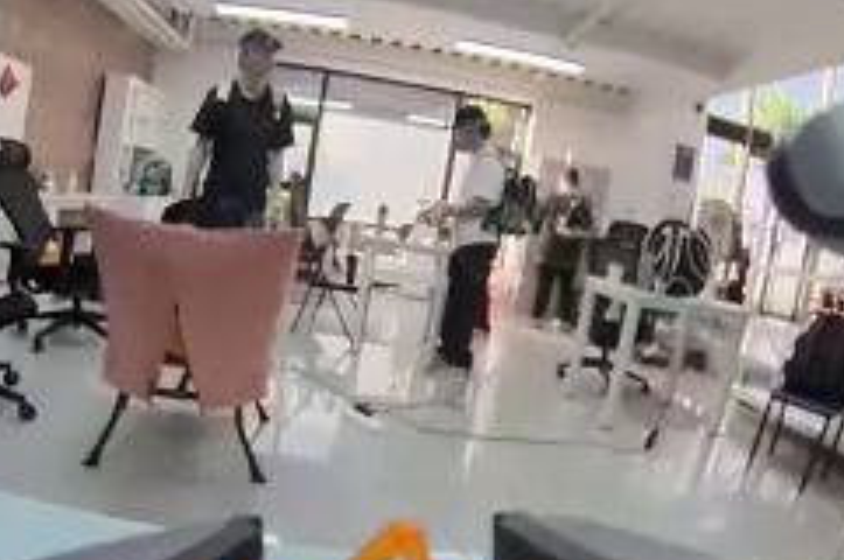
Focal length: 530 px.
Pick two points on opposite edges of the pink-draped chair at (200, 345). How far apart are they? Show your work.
Actual size ≈ 51.9 cm
Opposite edges: (107, 338), (274, 352)
Size in the image = √((274 − 107)² + (352 − 338)²) = 168 px
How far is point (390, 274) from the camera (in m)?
5.053
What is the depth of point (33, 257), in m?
2.060
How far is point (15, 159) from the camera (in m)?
2.534
